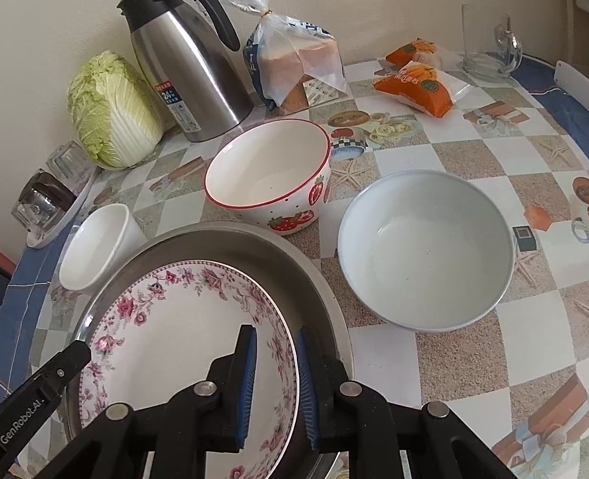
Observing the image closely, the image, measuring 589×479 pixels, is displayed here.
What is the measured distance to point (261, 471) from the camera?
0.363 feet

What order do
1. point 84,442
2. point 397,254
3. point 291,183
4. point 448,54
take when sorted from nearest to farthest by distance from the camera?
point 84,442 → point 397,254 → point 291,183 → point 448,54

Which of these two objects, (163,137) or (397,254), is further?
(163,137)

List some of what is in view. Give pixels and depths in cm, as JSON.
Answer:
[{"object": "pink-flowered plate", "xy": [172, 349], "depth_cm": 19.8}, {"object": "pale grey bowl", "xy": [426, 250], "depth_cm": 19.6}, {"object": "white squarish bowl", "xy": [93, 246], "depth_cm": 30.3}, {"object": "strawberry-print bowl", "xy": [266, 171], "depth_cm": 30.7}, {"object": "wide steel basin", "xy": [304, 274], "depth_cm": 16.9}]

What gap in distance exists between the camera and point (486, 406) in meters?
0.14

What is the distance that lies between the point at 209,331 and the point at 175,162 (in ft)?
1.01

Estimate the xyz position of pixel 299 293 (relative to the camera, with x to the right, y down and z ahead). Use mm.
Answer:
(3, 32, 169)

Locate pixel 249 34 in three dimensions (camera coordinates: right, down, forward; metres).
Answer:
(-0.066, -0.337, 0.382)

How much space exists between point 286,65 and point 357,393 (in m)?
0.35

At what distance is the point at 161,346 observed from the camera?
202 mm

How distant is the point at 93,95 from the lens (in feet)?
1.02

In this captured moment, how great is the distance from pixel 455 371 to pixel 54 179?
662 millimetres

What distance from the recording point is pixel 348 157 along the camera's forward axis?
301mm

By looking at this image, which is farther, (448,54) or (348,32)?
(348,32)

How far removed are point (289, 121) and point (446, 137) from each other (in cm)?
17.7

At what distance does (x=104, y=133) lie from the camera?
1.196 feet

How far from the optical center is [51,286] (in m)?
0.35

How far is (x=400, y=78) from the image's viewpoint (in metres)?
0.31
